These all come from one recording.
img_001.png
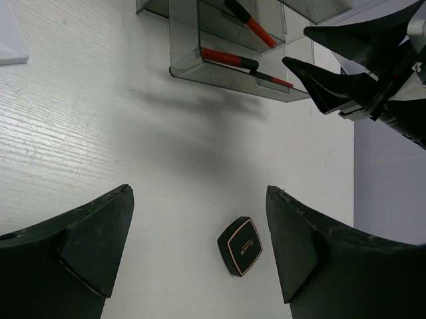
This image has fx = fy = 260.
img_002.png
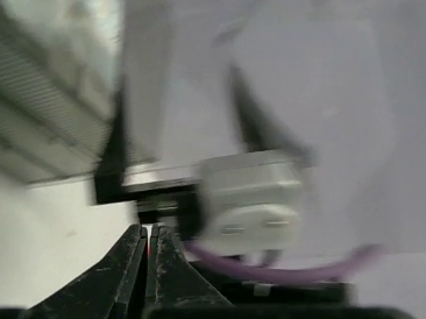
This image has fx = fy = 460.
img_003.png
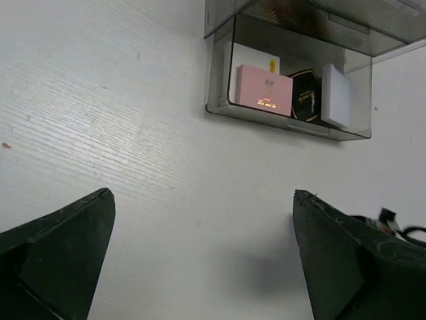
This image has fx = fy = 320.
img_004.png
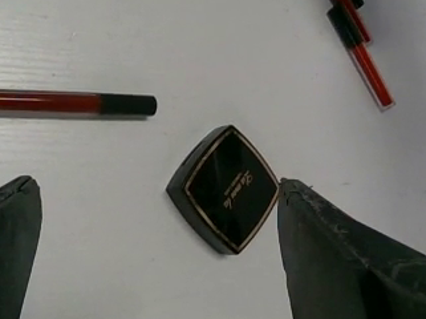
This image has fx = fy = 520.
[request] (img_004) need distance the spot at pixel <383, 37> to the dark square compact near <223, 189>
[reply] 25.8 centimeters
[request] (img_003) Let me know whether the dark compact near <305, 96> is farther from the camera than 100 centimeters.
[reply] no
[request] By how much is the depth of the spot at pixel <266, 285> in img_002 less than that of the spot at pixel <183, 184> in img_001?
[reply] 4.4 centimeters
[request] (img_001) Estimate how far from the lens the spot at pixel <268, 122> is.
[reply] 47.6 centimeters
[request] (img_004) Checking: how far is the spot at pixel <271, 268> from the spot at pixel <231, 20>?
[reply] 18.1 centimeters
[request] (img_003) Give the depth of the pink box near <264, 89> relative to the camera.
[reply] 37.5 centimeters
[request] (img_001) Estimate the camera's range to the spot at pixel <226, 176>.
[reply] 38.7 centimeters
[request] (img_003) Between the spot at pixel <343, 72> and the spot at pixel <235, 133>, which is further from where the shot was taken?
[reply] the spot at pixel <343, 72>
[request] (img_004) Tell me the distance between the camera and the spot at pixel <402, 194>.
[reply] 48.5 centimeters
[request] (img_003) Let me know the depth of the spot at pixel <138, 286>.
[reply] 31.7 centimeters
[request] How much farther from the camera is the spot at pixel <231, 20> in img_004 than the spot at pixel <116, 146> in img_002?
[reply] 7.6 centimeters
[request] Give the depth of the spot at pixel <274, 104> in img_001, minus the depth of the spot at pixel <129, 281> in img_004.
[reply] 18.2 centimeters
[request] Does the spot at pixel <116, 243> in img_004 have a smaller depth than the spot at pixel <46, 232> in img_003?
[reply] no
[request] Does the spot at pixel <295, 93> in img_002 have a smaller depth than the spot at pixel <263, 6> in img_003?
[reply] no
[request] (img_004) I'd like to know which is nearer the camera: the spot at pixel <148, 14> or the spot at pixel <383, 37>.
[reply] the spot at pixel <148, 14>
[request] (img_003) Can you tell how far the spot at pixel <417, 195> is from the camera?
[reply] 58.1 centimeters
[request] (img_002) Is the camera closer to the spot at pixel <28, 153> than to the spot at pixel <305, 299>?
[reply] no
